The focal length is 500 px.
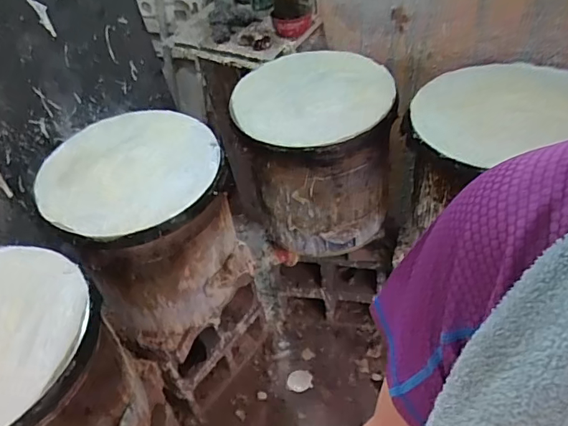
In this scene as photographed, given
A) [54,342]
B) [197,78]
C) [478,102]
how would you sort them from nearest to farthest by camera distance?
[54,342]
[478,102]
[197,78]

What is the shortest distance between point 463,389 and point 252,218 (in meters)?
2.36

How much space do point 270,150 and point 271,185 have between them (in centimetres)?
16.6

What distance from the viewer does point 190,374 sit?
1519mm

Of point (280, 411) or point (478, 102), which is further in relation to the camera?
point (280, 411)

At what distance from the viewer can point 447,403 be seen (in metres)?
0.25

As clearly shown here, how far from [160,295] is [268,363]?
0.75 m

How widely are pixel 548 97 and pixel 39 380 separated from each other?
3.584 ft

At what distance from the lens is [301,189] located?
49.81 inches

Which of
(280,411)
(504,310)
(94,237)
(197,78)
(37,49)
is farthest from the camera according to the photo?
(197,78)

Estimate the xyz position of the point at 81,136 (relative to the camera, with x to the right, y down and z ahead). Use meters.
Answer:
(-0.458, -0.174, 1.136)

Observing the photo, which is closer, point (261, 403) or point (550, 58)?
point (550, 58)

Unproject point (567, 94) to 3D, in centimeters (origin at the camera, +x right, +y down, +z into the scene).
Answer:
(59.0, -24.6, 104.5)

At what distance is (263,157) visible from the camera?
4.059 ft

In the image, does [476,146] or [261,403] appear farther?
[261,403]

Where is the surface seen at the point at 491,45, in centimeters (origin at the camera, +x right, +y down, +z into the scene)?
(55.0, -44.5, 132.8)

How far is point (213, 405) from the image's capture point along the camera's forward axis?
1.70m

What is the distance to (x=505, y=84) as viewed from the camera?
3.740 feet

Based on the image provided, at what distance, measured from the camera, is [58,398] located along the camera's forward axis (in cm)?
76.8

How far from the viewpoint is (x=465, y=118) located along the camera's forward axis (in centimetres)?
109.5

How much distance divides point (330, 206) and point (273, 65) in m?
0.50

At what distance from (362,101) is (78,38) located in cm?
78.1

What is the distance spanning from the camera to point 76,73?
133.9 cm
